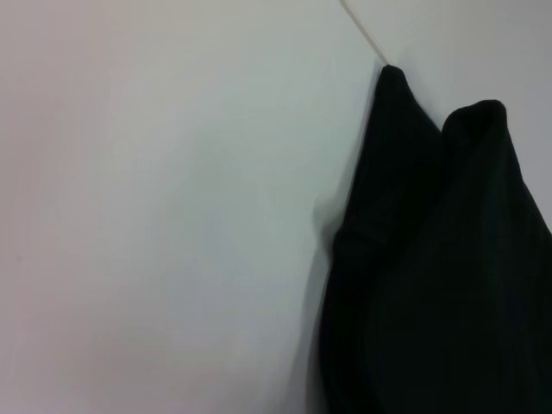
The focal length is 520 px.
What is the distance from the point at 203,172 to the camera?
0.181m

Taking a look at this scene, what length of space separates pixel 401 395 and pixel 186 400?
0.287ft

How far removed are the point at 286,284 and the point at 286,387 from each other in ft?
0.121

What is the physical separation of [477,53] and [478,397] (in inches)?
10.81

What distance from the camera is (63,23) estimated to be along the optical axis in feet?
0.508

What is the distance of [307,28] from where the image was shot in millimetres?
247

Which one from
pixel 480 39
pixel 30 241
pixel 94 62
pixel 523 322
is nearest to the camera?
pixel 30 241

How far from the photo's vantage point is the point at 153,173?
0.166 m

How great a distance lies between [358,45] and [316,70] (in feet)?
0.151

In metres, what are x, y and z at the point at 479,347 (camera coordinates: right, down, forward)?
(0.092, 0.060, 0.234)

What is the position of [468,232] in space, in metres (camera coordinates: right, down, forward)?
(0.089, 0.010, 0.237)

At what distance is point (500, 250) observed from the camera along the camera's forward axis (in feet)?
0.847

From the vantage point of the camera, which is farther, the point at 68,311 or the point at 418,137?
the point at 418,137

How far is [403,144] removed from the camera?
0.273 meters

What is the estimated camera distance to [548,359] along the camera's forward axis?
0.926 feet

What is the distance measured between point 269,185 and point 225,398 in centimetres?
8.0

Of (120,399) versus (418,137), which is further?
(418,137)

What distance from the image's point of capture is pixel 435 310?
219 mm

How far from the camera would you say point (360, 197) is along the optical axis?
23.9cm

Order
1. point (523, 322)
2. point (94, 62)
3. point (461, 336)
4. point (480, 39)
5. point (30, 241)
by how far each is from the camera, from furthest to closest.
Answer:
point (480, 39) → point (523, 322) → point (461, 336) → point (94, 62) → point (30, 241)

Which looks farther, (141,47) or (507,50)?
(507,50)

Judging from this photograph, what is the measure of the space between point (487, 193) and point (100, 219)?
0.181 meters

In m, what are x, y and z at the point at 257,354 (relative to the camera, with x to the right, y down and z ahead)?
(-0.004, 0.049, 0.181)
